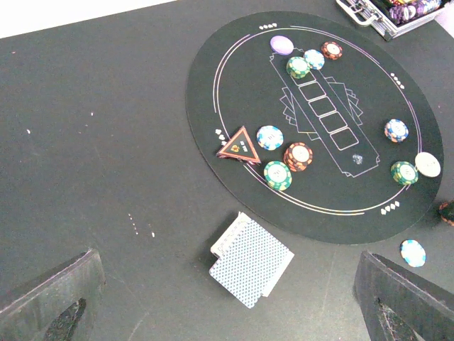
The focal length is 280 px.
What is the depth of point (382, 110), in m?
0.526
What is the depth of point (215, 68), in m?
0.489
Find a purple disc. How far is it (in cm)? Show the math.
Position in the image: (281, 44)
Endpoints: (271, 39), (292, 50)
Apparent size = √((292 − 271)² + (50 − 39)²) = 24 px
Physical size ≈ 4.7 cm
Depth = focal length × physical size / apparent size = 280 × 4.7 / 24 = 54.8 cm
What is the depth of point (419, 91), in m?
0.568
